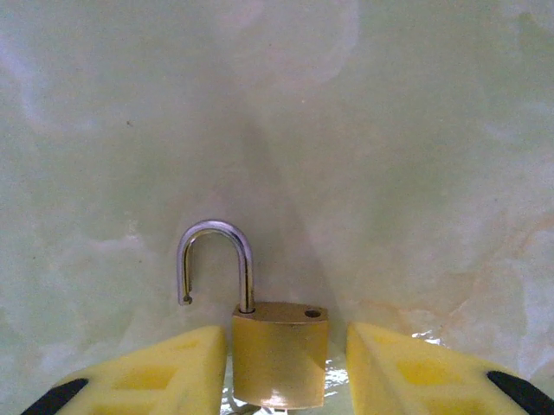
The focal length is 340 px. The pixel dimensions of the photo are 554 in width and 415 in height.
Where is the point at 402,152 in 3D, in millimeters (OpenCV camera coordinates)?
(31, -14, 85)

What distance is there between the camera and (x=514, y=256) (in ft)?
0.29

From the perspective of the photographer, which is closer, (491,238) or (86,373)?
(86,373)

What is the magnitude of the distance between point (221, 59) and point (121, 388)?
7.6cm

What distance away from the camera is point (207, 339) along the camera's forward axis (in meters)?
0.08

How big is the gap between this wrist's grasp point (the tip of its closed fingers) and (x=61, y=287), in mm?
66

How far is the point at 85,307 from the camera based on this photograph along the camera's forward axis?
96 millimetres

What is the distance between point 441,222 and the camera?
88 mm

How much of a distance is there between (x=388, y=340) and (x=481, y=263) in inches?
1.35

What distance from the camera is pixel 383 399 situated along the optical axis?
0.06 metres

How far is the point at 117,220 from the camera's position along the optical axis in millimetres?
92

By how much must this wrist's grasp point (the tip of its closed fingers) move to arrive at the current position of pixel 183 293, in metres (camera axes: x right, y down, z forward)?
(-0.028, -0.013, 0.001)

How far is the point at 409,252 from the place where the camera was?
89mm

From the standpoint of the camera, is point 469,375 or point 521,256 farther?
point 521,256

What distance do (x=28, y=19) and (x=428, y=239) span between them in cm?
11.7

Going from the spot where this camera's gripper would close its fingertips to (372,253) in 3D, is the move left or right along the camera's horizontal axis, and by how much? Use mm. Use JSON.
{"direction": "right", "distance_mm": 23}

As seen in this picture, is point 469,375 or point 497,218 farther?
point 497,218

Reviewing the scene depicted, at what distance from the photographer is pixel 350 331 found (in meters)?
0.09

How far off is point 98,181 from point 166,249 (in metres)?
0.03

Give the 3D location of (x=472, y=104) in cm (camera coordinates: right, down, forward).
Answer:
(4.8, -2.6, 8.3)

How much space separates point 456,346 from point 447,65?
0.245ft

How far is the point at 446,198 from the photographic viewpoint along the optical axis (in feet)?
0.28

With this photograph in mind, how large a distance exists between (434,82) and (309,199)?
0.04 meters

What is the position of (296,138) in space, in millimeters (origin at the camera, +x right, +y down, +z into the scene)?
(4, -18, 86)
